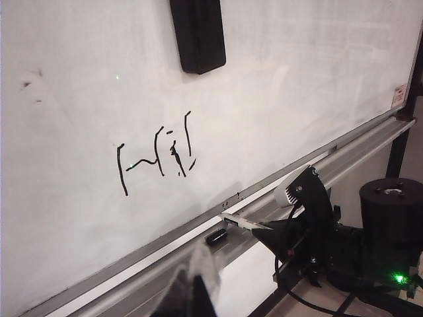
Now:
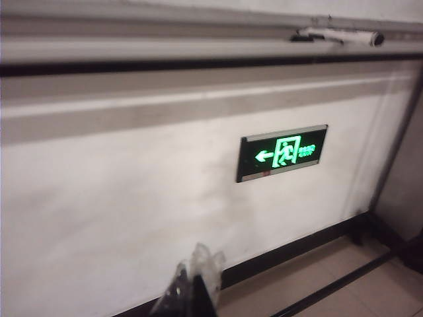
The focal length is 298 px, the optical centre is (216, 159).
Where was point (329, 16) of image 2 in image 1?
[237, 193]
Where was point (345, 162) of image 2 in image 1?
hidden
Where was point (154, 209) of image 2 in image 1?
out of view
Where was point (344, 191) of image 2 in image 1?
hidden
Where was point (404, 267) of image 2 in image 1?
[359, 303]
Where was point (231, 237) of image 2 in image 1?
out of view
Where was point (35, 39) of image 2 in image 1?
out of view
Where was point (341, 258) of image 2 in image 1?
[304, 307]
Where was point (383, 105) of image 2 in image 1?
hidden
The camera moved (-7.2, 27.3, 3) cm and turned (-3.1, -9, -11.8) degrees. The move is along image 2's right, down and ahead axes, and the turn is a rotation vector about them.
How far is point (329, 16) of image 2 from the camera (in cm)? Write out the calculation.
Match in image 1: (237, 193)
Lens distortion: small
With the camera's turn undone = (237, 193) rotated by (3.1, 9, 11.8) degrees = (278, 186)
Disparity in y = 186 - 16 = 170 px
Pixels from centre = 186 - 159 = 27 px
Depth = (focal length * move down - pixels from centre * move ahead) / disparity = (298 * 27.3 - 27 * 3) / 170 = (8135.4 - 81) / 170 = 8054.4 / 170 = 47.4 cm
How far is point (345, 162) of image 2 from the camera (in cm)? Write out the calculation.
Match in image 1: hidden, so can't triangulate
Depth ≈ 117.1 cm
